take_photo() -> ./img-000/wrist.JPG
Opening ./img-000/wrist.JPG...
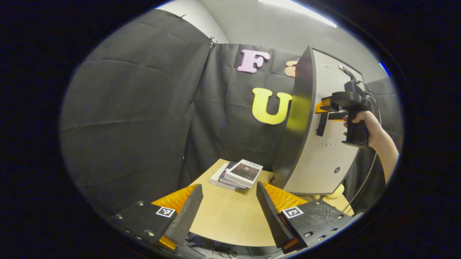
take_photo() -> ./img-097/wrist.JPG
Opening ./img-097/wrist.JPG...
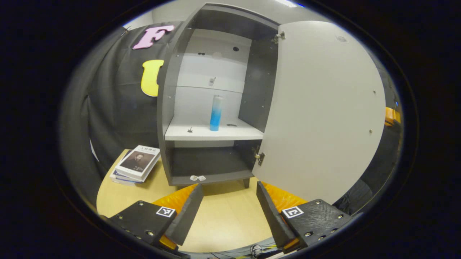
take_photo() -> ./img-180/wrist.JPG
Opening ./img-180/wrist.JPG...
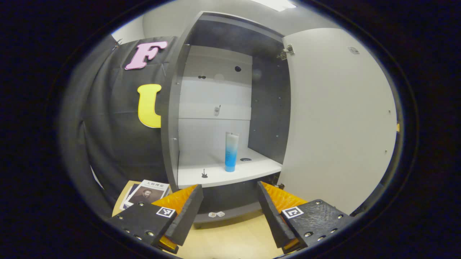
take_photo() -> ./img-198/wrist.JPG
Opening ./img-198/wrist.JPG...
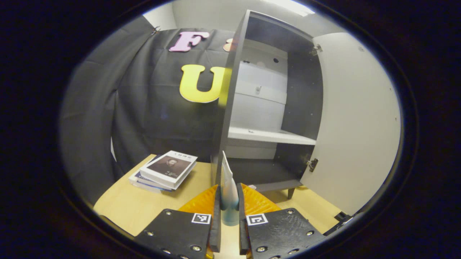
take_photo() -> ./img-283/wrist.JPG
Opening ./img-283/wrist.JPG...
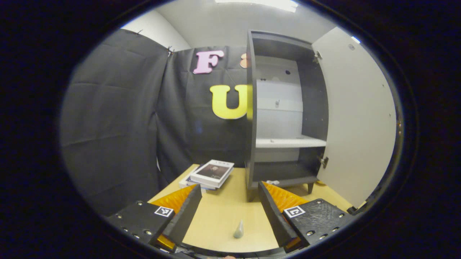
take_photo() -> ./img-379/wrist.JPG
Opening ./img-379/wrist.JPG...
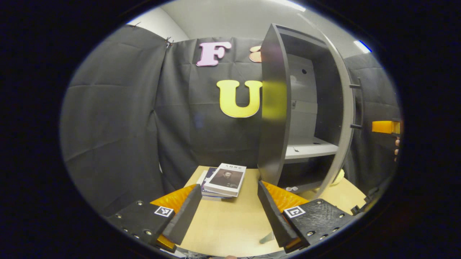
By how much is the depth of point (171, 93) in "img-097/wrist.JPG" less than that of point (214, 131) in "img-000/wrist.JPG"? 0.598 m
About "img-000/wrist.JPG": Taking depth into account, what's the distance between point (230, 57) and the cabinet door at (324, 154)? 1.177 m
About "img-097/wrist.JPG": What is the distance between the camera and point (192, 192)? 0.113 m
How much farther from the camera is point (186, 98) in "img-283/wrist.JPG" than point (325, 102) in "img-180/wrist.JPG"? 0.684 m
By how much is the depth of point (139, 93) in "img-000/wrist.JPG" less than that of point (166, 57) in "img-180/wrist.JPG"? 0.090 m
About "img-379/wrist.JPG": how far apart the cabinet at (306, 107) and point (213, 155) 0.768 m
